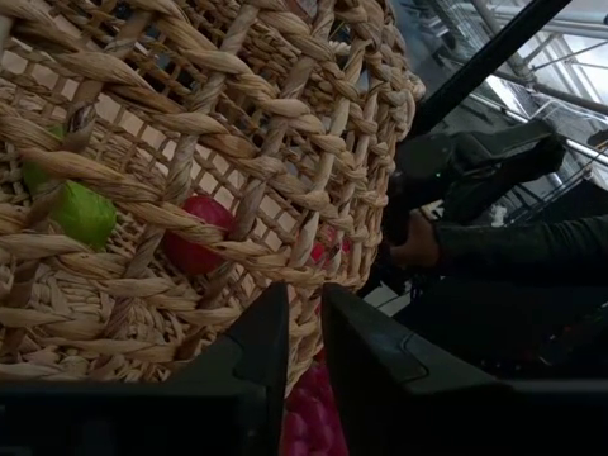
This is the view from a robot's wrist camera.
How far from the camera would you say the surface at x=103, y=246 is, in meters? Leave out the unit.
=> 0.274
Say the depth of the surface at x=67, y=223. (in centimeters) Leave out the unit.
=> 24.8
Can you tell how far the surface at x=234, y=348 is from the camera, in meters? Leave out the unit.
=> 0.067
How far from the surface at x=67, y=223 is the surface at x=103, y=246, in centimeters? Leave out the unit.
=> 3.2
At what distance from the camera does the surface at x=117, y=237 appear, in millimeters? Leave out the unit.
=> 308
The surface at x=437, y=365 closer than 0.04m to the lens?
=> No.
